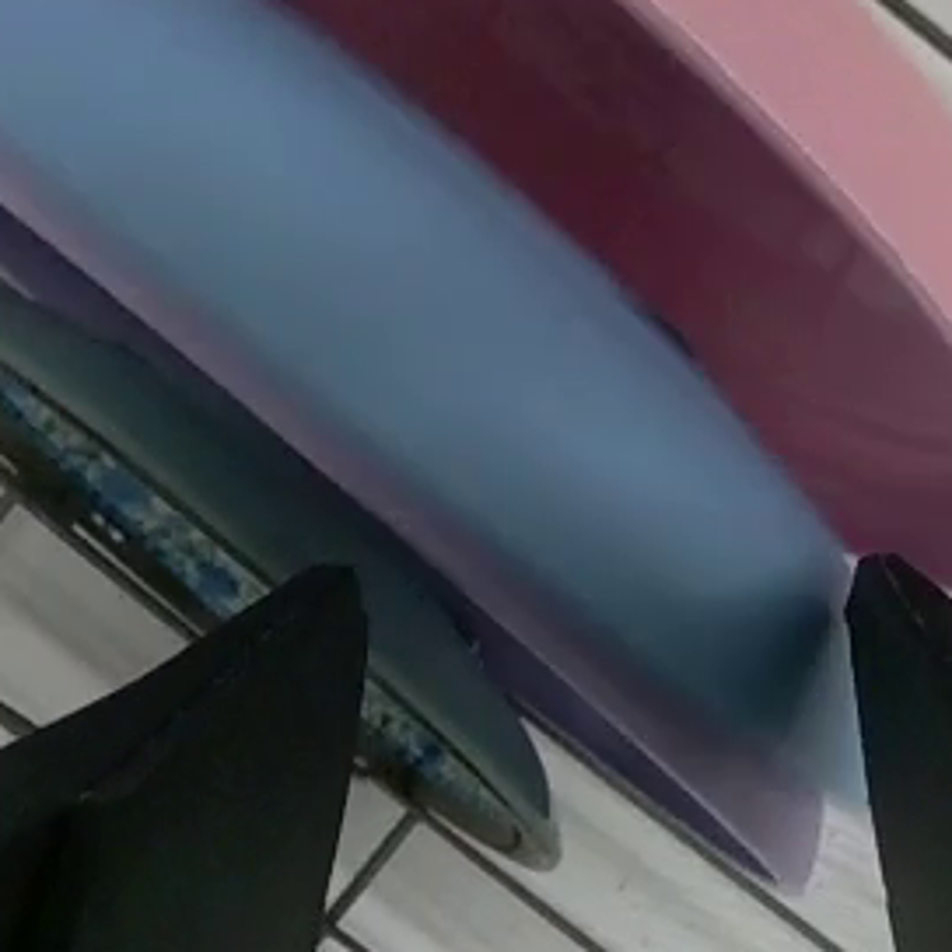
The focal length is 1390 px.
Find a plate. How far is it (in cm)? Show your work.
Pixel: (302, 232)
Opposite edges: (229, 390), (442, 134)
Apparent size = sqrt((442 - 229)**2 + (390 - 134)**2) = 333 px
True size ~ 2.8 cm
Depth = focal length * true size / apparent size = 1390 * 2.8 / 333 = 11.7 cm
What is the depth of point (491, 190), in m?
0.122
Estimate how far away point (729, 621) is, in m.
0.134
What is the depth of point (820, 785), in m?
0.154
